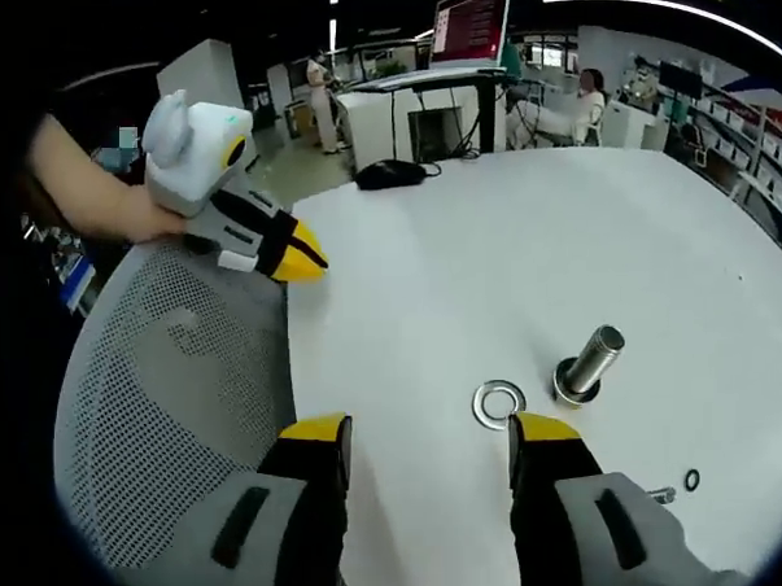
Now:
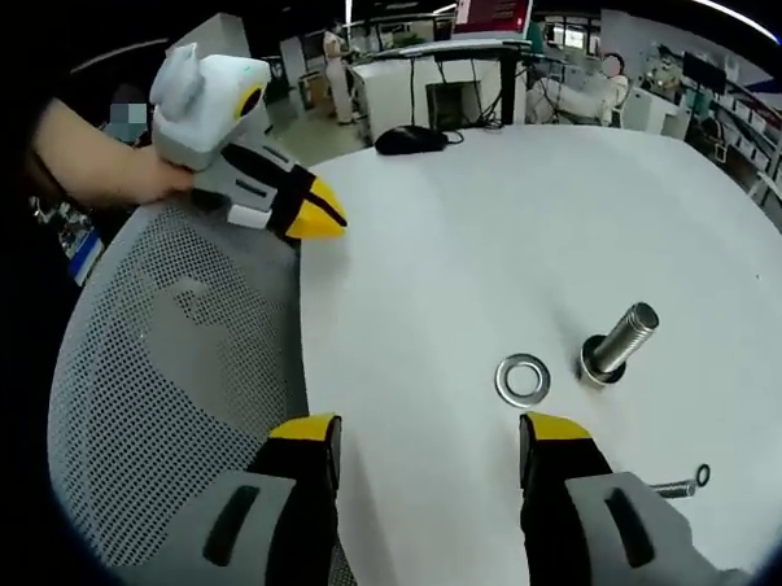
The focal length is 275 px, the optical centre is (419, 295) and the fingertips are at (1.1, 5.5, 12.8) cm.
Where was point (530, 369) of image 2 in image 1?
[506, 394]
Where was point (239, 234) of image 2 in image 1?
[229, 274]
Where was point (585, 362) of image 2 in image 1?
[559, 384]
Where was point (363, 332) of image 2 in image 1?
[347, 365]
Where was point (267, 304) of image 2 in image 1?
[256, 338]
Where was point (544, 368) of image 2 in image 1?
[519, 392]
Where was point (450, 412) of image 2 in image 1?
[432, 437]
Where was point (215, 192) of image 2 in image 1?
[206, 238]
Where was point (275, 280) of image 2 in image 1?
[264, 318]
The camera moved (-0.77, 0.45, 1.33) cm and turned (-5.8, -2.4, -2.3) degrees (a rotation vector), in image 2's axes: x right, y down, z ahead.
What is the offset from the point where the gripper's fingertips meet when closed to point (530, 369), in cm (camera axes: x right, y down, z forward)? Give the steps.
Match in image 1: (506, 394)
Lens distortion: too large to triangulate
Depth by eye: about 16.4 cm
Right of the camera: about 7.2 cm
Down from the camera: about 4.8 cm
Offset = (right, down, depth) - fingertips = (7.2, 4.8, 16.4) - (1.1, 5.5, 12.8) = (6.1, -0.7, 3.6) cm
Would the fingertips close on that exact spot? no
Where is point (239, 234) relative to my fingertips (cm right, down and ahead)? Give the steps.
Match in image 1: (229, 274)
Lens distortion: too large to triangulate
Depth by eye: about 20.2 cm
Right of the camera: about -16.1 cm
Down from the camera: about -5.5 cm
Offset = (right, down, depth) - fingertips = (-16.1, -5.5, 20.2) - (1.1, 5.5, 12.8) = (-17.2, -11.0, 7.4) cm
Would the fingertips close on that exact spot? no
